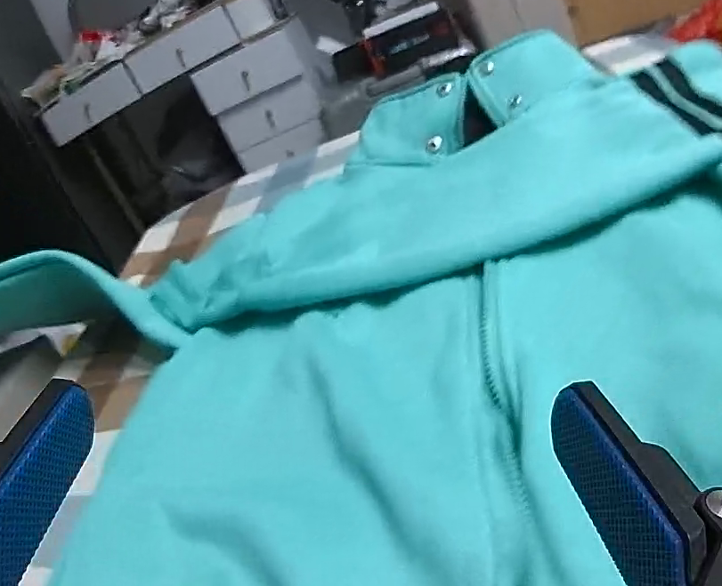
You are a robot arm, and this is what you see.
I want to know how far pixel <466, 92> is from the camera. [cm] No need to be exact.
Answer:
About 48 centimetres.
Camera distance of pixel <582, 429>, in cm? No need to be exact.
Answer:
About 10 centimetres.
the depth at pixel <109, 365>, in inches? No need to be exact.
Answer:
About 17 inches.
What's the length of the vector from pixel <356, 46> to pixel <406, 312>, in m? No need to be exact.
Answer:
About 1.27 metres.
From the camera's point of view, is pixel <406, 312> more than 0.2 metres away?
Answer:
Yes.
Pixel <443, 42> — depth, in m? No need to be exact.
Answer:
About 1.27 metres.
